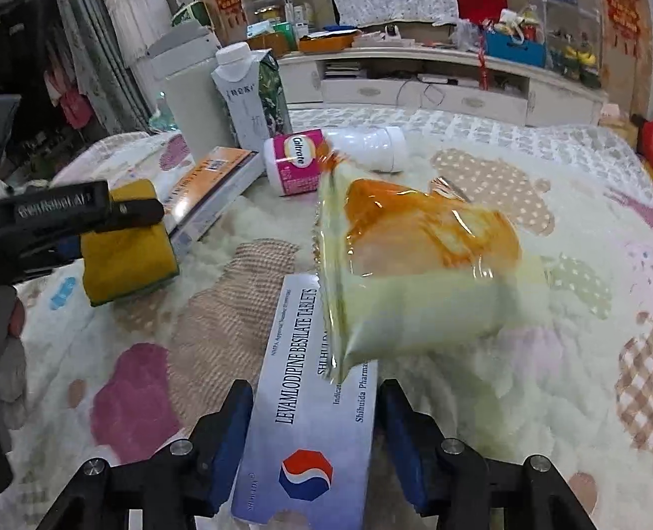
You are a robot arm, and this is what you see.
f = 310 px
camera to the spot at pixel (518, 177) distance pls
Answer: 9.2 inches
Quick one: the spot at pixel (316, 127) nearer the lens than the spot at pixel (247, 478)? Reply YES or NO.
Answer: NO
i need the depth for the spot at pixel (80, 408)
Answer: 5.3 inches
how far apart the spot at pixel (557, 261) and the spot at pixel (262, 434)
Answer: 7.8 inches
